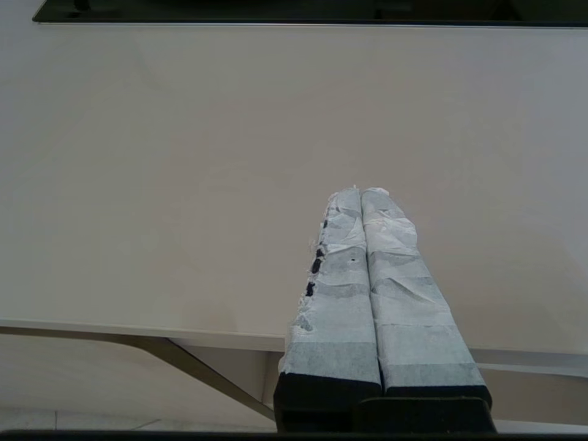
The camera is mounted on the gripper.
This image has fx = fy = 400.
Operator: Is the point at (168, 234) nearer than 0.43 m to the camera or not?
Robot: Yes
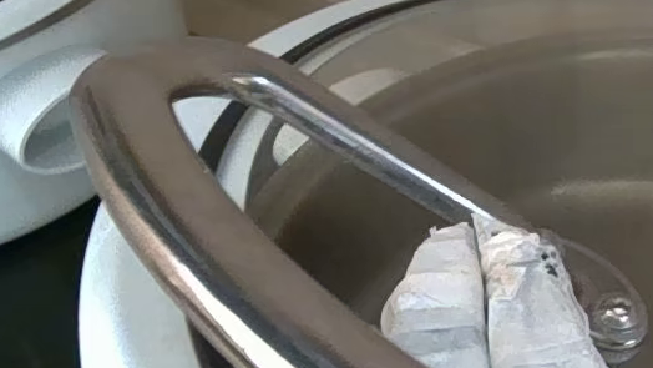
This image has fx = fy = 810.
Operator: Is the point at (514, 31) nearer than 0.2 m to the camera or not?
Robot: No
